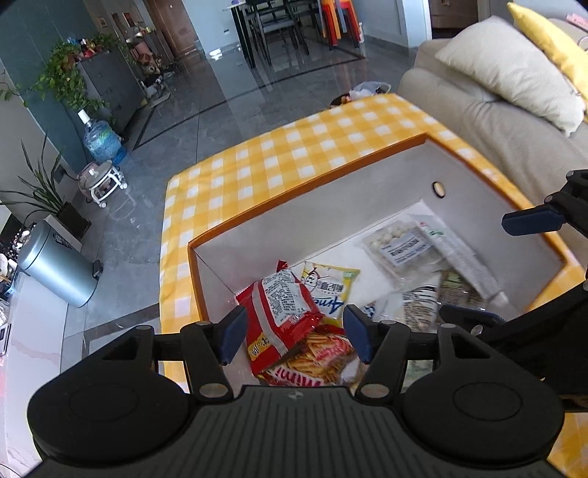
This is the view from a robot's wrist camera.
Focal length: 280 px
Operator: So how far away from us is the surface at (135, 170) in this picture? (in cm) No need to be exact. Digits only.
Robot: 159
Operator: How far off is the red packet near (281, 312) from whoever took this picture? (in cm) No need to be exact. Digits only.
Robot: 24
Operator: What depth does the camera see the surface at (351, 213) at? (in cm) No need to be exact. Digits only.
Robot: 31
Operator: For this image, determine the depth of the surface at (455, 63). (in cm) No need to be exact. Digits only.
Robot: 48
Operator: I need the actual distance from the red packet near (281, 312) to the surface at (351, 213), not the on-screen one. (in cm) No need to be exact. Digits only.
Robot: 14
Operator: Which is more close to camera, the surface at (257, 42) or the surface at (377, 251)?
Robot: surface at (377, 251)
